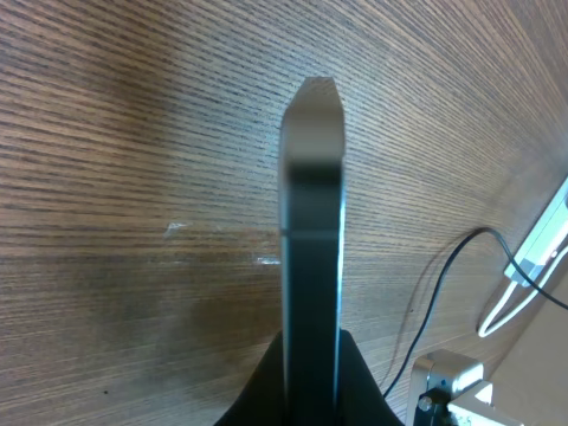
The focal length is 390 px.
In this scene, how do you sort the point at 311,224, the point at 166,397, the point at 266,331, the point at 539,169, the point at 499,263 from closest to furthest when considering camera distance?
the point at 311,224 < the point at 166,397 < the point at 266,331 < the point at 539,169 < the point at 499,263

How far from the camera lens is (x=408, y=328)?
342mm

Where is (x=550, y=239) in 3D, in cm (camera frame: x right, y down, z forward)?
(29.9, 3.0, 40.4)

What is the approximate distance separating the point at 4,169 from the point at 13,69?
2.7 cm

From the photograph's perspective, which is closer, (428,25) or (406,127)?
(428,25)

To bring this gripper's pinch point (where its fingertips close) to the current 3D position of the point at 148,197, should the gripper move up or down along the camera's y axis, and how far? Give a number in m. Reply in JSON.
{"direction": "up", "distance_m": 0.039}

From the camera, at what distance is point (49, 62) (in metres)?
0.10

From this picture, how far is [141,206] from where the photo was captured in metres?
0.13

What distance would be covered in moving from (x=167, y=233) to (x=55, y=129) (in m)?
0.05

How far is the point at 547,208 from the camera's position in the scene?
41.1 centimetres

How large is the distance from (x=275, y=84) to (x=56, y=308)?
0.11 metres

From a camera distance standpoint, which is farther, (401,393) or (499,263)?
(401,393)

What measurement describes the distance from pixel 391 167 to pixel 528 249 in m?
0.32

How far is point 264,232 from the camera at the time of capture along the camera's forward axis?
6.84 inches

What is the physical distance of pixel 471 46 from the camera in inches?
7.58

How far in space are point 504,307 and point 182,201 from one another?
0.55 m

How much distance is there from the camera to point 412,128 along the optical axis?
0.650 ft

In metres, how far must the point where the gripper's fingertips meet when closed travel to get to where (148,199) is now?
0.08

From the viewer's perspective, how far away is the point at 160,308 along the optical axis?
0.16 metres

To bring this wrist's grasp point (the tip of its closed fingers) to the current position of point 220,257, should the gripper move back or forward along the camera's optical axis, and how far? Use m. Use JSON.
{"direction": "forward", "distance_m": 0.071}

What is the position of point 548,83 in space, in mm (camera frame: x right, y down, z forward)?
(194, -95, 264)

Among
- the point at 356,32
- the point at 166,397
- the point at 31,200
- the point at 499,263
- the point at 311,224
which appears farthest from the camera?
the point at 499,263

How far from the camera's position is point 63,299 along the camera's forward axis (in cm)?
13.5

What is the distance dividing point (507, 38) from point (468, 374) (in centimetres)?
18.4

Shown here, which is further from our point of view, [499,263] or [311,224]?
[499,263]

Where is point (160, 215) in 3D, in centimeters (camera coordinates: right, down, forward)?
(-4.4, 0.1, 14.0)

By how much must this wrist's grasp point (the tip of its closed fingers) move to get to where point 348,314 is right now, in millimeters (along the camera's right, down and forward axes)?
(37, 35, 163)
